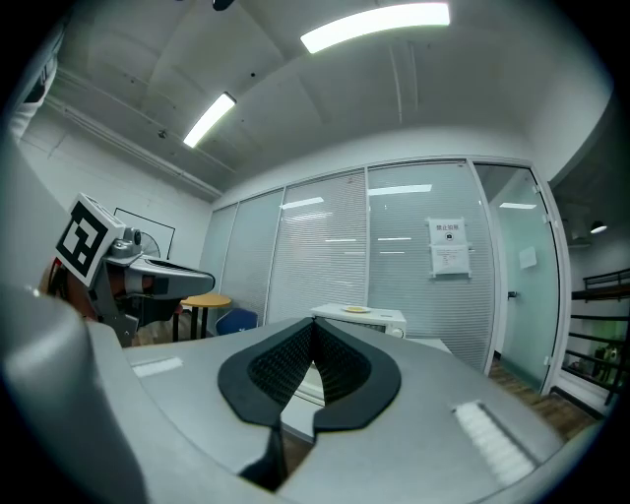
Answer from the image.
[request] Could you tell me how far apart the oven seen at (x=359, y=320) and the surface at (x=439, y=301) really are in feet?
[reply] ~3 ft.
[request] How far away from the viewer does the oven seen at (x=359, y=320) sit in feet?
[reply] ~2 ft.
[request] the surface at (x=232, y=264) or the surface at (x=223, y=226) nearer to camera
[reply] The surface at (x=232, y=264).
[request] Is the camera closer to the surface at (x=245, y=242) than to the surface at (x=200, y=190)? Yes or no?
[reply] Yes.
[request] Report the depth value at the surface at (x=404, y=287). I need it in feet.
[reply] ~3 ft.
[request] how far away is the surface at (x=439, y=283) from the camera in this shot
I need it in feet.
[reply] ~3 ft.
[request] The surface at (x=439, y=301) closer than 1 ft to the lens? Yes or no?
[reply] No.
